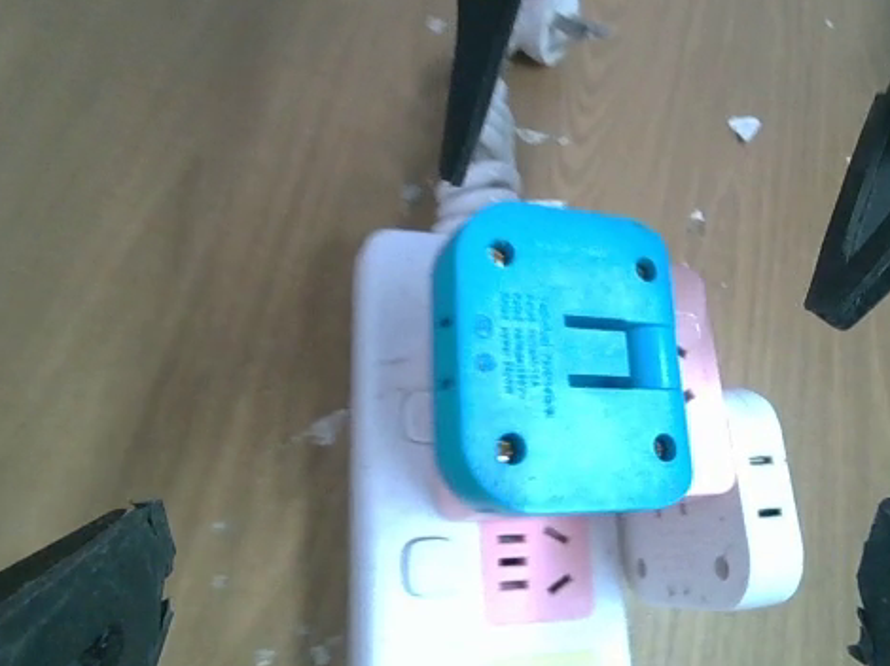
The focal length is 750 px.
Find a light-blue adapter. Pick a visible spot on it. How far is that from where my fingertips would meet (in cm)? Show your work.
Where the fingertips would meet: at (512, 552), depth ≈ 9.5 cm
Light-blue adapter: at (557, 386), depth ≈ 15.0 cm
Forward = object depth − fingertip depth = 15.0 − 9.5 = 5.5 cm
Right of the fingertips ≈ 1.0 cm
Down from the fingertips ≈ -1.4 cm
Straight-line distance = √(forward² + right² + down²) = √(5.5² + 1.0² + (-1.4)²) = 5.8 cm
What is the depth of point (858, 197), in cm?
18.0
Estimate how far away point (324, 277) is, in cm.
25.6
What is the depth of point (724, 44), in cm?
36.2
